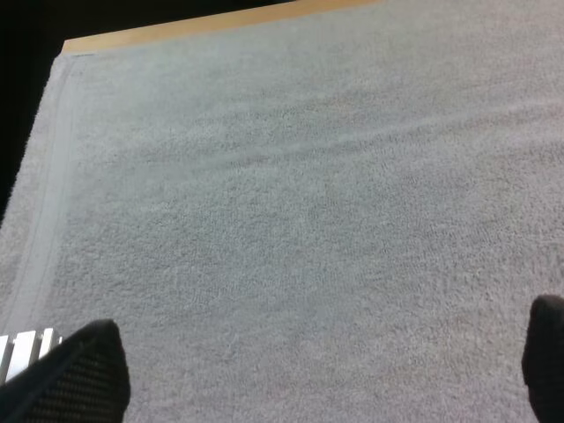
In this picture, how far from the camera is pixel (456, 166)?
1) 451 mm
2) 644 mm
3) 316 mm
1
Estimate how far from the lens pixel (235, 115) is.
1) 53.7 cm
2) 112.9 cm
1
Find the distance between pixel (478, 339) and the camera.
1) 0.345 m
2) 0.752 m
1
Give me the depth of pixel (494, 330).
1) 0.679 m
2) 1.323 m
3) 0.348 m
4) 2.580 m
3
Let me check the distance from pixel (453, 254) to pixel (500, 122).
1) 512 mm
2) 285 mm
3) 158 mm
3
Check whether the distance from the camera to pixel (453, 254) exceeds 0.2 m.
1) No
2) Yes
2
